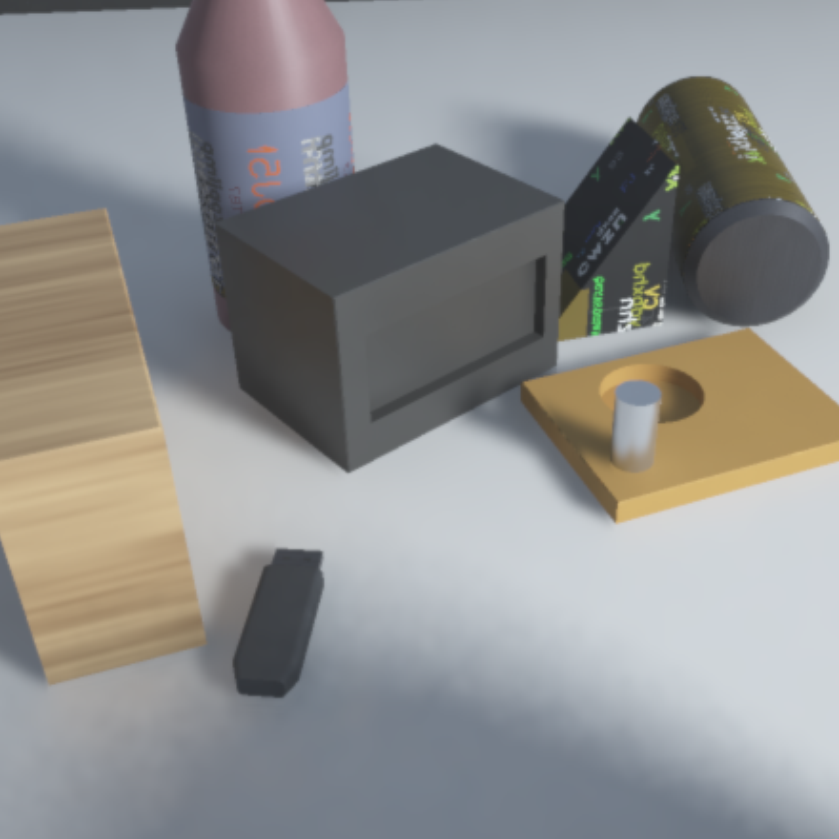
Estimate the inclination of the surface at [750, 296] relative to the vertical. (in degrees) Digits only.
0
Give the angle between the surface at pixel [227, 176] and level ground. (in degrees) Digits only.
90
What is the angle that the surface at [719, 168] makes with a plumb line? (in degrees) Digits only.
68
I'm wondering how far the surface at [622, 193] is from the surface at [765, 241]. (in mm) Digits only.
54
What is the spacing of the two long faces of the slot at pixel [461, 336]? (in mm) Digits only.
33
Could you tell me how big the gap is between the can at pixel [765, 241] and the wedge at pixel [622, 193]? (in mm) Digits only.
5
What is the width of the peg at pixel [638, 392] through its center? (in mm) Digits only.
14
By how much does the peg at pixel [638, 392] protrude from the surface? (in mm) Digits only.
25
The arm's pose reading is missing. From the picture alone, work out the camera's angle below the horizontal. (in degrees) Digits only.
36
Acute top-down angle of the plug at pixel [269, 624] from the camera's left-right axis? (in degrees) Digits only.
83
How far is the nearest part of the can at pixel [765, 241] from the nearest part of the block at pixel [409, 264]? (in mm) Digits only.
53
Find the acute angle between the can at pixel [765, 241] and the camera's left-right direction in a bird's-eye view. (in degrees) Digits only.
90
